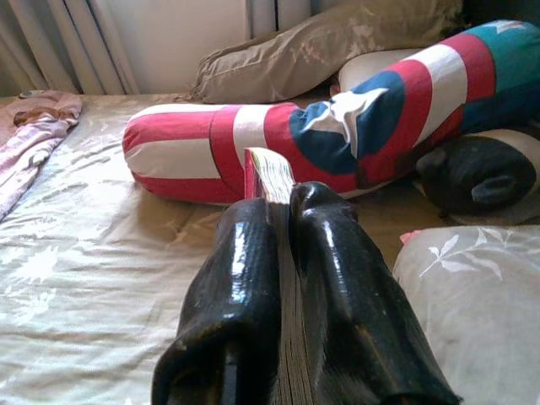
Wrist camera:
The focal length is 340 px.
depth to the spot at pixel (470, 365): 35.4 cm
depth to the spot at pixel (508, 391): 32.0 cm
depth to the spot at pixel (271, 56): 108.4 cm
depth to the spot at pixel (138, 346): 47.7 cm
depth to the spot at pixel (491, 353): 34.7 cm
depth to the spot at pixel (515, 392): 31.6 cm
